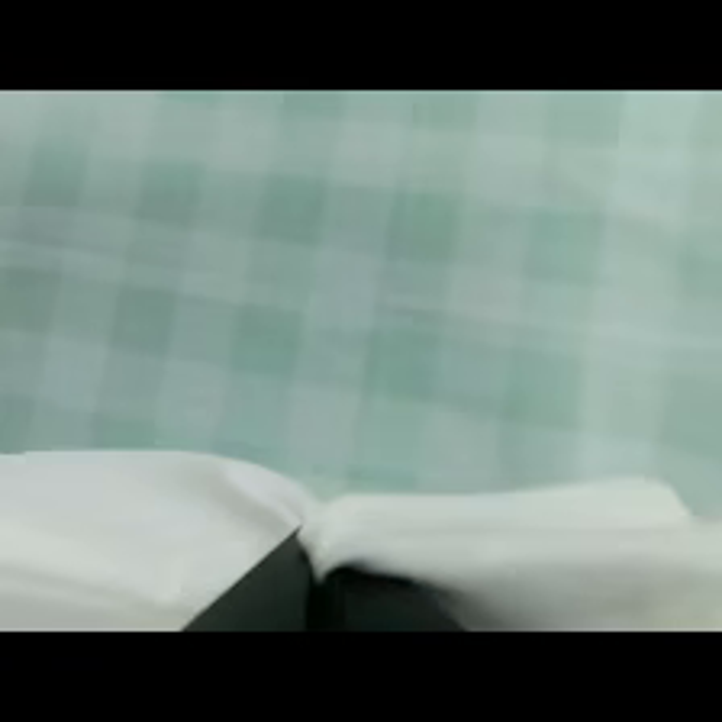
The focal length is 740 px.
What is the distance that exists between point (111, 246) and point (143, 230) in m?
0.023

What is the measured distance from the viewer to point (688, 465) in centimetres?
38.7

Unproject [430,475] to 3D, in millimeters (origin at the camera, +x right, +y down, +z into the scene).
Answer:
(66, 42, 414)

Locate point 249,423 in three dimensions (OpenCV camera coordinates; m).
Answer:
(-0.038, 0.014, 0.441)

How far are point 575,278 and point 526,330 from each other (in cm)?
4.0

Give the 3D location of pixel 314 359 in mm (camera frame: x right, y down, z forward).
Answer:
(0, -25, 438)

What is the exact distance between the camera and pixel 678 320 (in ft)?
1.319

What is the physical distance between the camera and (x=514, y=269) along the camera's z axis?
0.425 metres

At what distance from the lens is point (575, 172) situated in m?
0.423

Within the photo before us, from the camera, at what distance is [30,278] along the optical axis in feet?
1.571

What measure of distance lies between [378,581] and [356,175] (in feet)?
1.136

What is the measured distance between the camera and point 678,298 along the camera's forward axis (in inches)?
15.80

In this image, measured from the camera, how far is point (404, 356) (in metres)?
0.428

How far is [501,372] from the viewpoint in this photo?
1.362ft

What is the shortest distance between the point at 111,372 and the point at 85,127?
16.6cm

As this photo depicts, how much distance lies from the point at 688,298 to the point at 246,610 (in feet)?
1.157

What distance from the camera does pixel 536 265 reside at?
423 millimetres

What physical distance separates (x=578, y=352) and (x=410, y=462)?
4.35 inches
